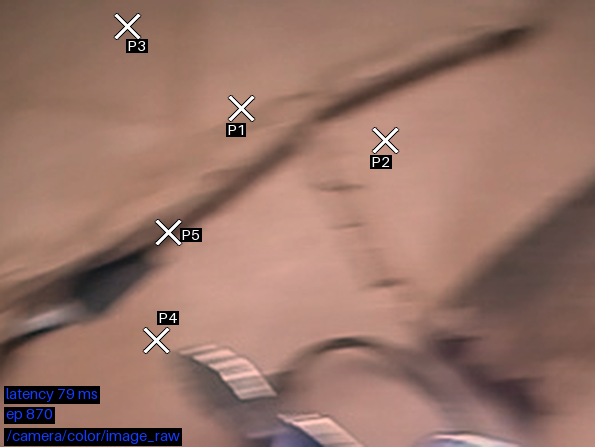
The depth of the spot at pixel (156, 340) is 0.11 metres.
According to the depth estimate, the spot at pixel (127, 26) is 0.12 metres from the camera.
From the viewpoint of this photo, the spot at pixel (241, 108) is 0.12 metres away.
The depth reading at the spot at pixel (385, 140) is 0.12 metres.
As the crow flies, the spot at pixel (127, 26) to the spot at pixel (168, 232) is 0.03 metres.
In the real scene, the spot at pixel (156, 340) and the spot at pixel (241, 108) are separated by 0.04 metres, point to point.
